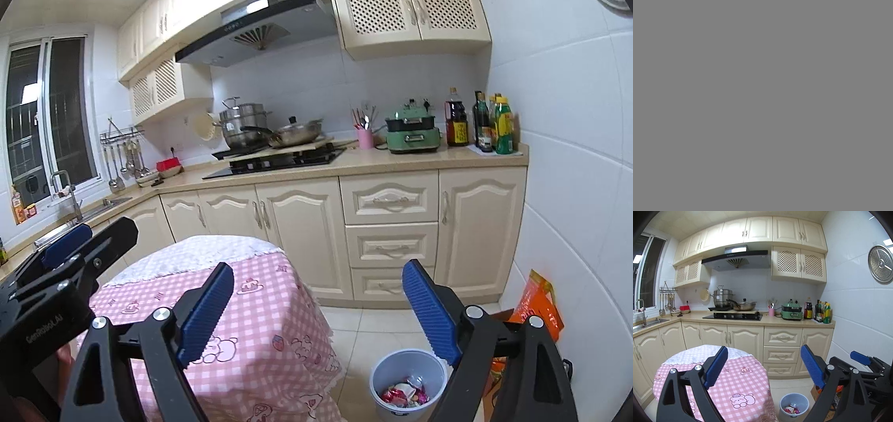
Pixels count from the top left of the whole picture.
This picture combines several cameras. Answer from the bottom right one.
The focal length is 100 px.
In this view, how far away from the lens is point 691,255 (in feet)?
3.43

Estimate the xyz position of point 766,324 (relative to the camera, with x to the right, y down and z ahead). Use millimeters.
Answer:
(28, 47, 1012)

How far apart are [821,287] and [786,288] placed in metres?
0.55

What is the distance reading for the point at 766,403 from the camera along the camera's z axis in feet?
0.82

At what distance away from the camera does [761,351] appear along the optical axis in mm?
1083

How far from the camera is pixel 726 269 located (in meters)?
1.47

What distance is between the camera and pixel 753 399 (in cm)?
25.1

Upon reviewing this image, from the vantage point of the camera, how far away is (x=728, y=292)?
1.29 meters

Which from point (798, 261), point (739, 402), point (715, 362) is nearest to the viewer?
point (715, 362)

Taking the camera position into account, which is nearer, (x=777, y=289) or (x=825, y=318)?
(x=825, y=318)

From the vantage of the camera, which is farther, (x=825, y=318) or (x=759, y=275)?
(x=759, y=275)

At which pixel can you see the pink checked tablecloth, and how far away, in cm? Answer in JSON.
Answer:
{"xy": [737, 375], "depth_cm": 37.4}

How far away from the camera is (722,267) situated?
1.34 meters

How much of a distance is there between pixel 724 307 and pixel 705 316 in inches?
13.57

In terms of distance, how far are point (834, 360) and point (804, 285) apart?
1.56m

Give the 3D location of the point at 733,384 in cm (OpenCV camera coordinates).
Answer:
(-12.0, 25.2, 31.9)

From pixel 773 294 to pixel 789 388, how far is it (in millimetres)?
1359

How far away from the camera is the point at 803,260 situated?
109.0cm
